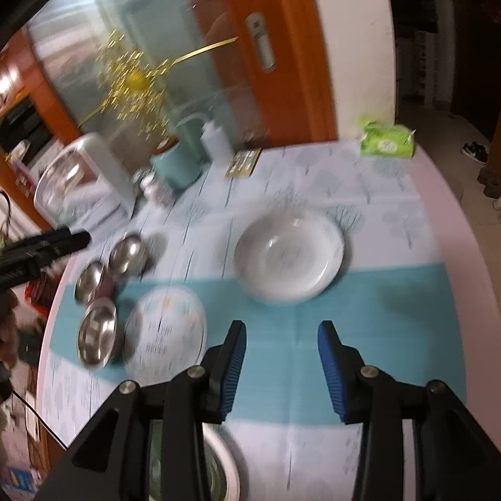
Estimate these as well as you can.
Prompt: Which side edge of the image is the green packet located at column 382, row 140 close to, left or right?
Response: right

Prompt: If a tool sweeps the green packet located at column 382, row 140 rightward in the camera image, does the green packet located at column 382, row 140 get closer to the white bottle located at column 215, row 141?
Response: no

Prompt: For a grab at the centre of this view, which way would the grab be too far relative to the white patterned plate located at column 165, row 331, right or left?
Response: right

